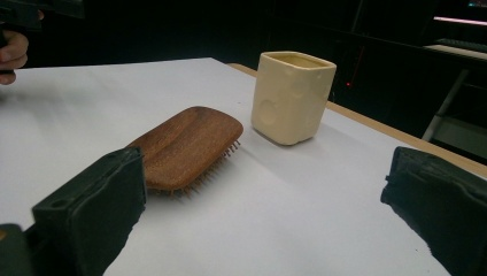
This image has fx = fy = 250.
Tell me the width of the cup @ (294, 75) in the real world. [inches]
approximately 3.8 inches

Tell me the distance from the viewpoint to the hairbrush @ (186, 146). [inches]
approximately 9.2 inches

